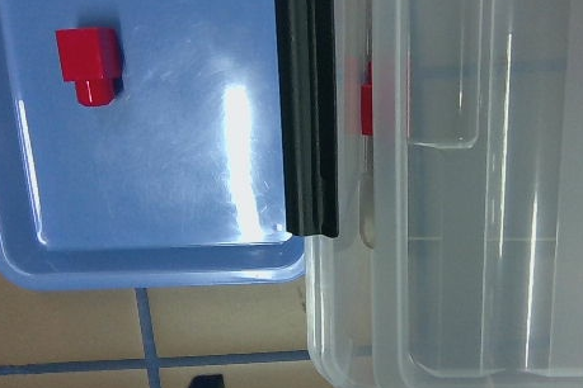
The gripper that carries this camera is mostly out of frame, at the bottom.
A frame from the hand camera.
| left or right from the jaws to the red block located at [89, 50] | left |
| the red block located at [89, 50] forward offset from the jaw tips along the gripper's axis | 28.3 centimetres |
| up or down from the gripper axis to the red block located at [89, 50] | up |
